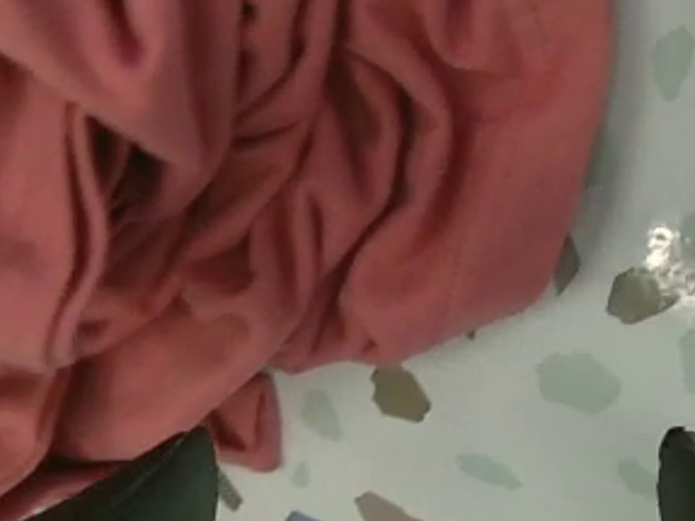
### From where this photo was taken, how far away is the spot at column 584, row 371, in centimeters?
Around 21.3 centimeters.

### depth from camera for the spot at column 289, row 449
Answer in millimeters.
About 260 millimeters from the camera.

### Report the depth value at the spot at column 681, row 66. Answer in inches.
Somewhere near 7.3 inches.

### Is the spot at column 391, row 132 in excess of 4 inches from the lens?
yes

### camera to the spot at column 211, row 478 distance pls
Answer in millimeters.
The spot at column 211, row 478 sits about 151 millimeters away.

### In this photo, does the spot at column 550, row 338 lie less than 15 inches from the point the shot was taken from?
yes

